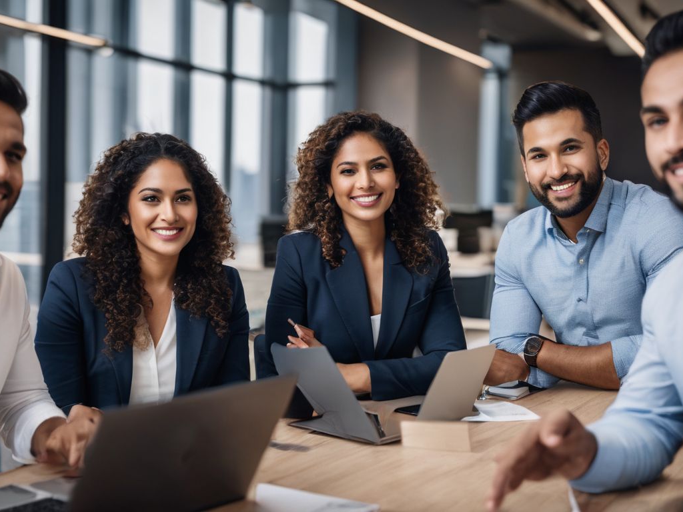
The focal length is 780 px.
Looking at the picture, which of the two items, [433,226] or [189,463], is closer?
[189,463]

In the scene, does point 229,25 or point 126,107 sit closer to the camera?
point 126,107

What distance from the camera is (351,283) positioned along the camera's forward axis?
2.31 metres

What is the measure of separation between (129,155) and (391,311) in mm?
875

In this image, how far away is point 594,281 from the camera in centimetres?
232

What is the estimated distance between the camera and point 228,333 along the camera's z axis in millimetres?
2175

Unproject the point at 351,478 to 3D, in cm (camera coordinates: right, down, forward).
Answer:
(2, 39, 139)

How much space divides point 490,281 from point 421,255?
3.84 metres

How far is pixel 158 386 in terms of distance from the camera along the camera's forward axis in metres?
2.05

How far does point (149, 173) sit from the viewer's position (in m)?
2.17

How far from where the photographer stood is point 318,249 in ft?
7.77

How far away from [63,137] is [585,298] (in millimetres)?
5154

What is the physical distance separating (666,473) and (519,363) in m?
0.66

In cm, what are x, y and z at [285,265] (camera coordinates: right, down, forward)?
(-17, 3, 232)

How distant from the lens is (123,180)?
7.22 feet

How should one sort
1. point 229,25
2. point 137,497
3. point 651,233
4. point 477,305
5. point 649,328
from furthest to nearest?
1. point 229,25
2. point 477,305
3. point 651,233
4. point 649,328
5. point 137,497

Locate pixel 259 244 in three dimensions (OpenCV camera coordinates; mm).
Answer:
(-969, -137, 9170)

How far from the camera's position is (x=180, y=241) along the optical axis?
2.12m

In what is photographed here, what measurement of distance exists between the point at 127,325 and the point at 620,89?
9.30m

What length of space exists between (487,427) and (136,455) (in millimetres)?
968

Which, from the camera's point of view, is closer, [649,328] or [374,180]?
[649,328]

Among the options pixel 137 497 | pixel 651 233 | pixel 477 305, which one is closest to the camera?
pixel 137 497

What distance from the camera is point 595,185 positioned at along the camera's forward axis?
2.38m
